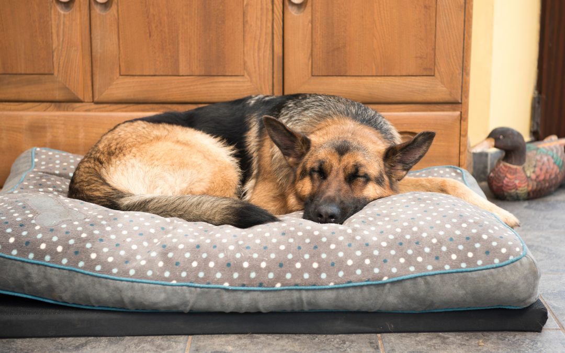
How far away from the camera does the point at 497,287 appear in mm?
1641

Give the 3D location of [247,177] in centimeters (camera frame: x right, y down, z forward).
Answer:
(-20, 0, 282)

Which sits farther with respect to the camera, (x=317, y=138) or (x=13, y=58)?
(x=13, y=58)

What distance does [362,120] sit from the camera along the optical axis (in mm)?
2672

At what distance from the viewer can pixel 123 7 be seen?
310cm

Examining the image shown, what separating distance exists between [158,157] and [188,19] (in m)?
1.08

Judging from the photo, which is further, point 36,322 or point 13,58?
point 13,58

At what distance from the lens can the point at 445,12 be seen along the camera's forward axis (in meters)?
3.10

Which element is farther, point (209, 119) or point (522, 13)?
point (522, 13)

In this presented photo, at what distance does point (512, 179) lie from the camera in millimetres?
3811

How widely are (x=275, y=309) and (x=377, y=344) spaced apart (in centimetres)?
35

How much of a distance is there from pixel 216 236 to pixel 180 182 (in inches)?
29.4

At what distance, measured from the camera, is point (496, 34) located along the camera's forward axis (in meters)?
4.37

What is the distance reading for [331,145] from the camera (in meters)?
2.32

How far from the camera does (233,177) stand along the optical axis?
272 cm

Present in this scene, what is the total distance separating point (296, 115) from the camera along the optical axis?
9.00 feet

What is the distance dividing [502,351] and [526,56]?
400cm

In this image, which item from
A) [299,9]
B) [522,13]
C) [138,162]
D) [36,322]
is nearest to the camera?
[36,322]

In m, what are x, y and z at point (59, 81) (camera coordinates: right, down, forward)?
(-1.42, -0.61, 3.20)

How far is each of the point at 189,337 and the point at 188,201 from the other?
0.57m

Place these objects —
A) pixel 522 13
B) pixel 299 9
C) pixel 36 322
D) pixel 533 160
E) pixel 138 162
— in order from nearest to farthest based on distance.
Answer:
1. pixel 36 322
2. pixel 138 162
3. pixel 299 9
4. pixel 533 160
5. pixel 522 13

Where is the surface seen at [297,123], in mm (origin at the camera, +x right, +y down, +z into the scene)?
(83, -284, 2701)

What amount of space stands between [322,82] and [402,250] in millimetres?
1718
